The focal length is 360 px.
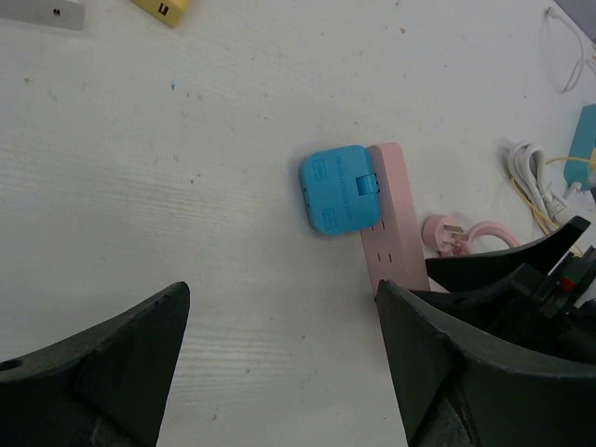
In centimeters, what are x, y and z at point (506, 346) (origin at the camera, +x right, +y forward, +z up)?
(4.6, 8.2, -2.7)

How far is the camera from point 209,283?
0.807ft

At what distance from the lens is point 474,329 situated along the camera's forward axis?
0.309 ft

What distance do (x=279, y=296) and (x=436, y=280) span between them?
13.8 cm

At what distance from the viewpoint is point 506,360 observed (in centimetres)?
6.9

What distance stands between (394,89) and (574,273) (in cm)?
23.4

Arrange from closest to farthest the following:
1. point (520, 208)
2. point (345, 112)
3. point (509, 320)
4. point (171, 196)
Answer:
point (509, 320) → point (171, 196) → point (345, 112) → point (520, 208)

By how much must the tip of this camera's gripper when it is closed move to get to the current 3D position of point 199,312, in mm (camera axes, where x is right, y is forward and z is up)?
(-61, 93, -33)

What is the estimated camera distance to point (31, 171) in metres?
0.19

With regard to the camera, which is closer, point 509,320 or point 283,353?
point 509,320

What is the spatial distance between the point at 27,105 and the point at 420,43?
0.35 meters

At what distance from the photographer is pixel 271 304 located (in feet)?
0.89

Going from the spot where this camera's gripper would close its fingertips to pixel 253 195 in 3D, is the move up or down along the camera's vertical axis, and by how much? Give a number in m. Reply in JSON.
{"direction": "up", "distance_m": 0.047}

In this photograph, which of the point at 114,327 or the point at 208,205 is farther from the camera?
the point at 208,205

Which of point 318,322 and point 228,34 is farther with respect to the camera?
point 318,322

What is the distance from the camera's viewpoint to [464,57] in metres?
0.42

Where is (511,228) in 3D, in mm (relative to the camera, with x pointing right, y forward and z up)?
(267, 463, -3)

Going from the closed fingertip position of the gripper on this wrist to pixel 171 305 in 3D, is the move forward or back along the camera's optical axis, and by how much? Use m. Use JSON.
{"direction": "back", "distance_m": 0.021}

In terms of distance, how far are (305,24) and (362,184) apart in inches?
5.62

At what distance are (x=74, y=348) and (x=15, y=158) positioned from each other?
0.16 metres

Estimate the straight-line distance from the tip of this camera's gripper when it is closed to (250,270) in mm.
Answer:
118

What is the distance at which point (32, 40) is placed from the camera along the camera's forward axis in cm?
19.7

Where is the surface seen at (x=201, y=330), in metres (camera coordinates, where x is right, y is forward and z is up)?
(-0.068, 0.241, -0.069)

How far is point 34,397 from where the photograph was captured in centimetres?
6.1

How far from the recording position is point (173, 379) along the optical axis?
23.0cm

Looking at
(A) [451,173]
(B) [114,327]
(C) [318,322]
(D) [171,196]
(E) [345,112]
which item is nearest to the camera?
(B) [114,327]

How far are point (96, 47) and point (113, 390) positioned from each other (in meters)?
0.21
